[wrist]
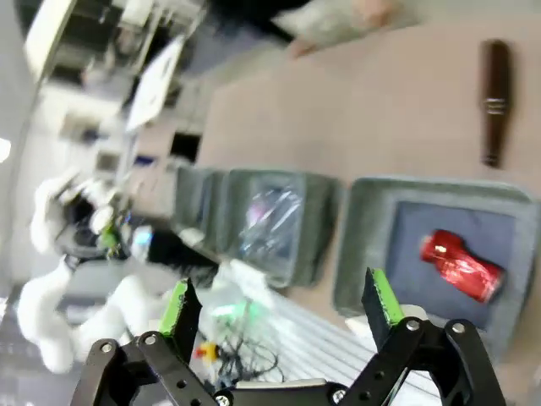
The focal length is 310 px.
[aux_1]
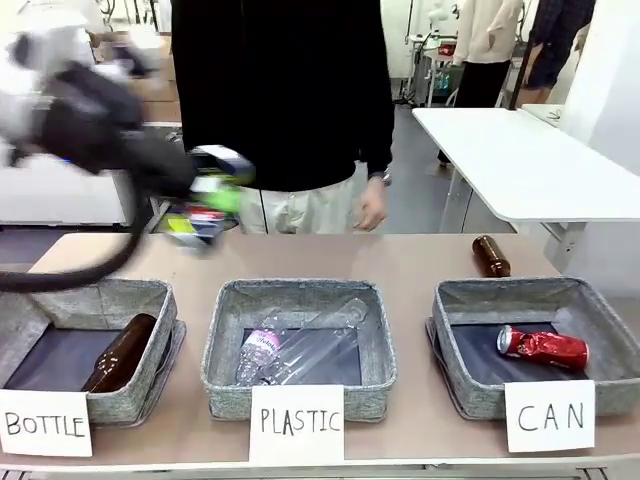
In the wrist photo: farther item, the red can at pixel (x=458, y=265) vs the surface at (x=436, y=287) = surface at (x=436, y=287)
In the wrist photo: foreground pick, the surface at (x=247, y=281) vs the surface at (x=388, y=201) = surface at (x=388, y=201)
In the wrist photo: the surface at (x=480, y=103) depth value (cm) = 38.0
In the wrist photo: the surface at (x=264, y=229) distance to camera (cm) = 76.6
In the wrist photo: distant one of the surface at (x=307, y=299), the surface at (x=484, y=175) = surface at (x=307, y=299)
